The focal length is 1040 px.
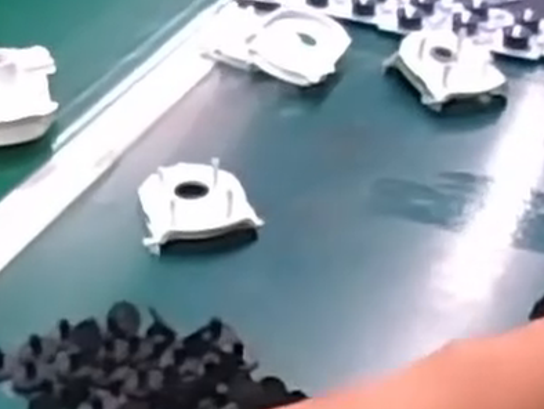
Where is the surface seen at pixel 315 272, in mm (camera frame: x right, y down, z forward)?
(25, 40, 622)

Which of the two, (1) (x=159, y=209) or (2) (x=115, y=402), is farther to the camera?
(1) (x=159, y=209)

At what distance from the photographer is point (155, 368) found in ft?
1.75

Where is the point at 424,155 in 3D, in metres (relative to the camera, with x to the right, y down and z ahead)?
(0.105, -0.034, 0.727)

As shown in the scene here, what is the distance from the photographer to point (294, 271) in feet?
2.04

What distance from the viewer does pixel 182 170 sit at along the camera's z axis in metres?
0.67

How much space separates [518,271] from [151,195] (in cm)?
22.3

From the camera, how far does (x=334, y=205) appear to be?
26.40 inches

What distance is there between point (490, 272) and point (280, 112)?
225 mm

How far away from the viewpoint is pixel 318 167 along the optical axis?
0.71 m

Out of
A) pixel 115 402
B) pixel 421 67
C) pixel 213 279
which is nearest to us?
pixel 115 402

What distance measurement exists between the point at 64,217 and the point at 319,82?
23.0cm

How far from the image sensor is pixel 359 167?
2.315ft

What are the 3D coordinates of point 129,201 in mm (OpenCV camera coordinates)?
(-91, -2, 666)

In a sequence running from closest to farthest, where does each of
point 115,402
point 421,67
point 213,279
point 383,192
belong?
point 115,402 → point 213,279 → point 383,192 → point 421,67

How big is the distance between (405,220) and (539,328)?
22.9cm

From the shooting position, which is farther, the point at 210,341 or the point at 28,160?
the point at 28,160

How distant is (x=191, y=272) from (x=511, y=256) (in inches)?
7.44

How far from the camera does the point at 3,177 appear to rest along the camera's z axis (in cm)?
71.5

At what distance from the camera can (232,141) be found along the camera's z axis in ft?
2.42

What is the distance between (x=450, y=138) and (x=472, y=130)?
20mm

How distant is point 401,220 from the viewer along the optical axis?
0.66 m

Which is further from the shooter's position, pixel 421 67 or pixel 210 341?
pixel 421 67
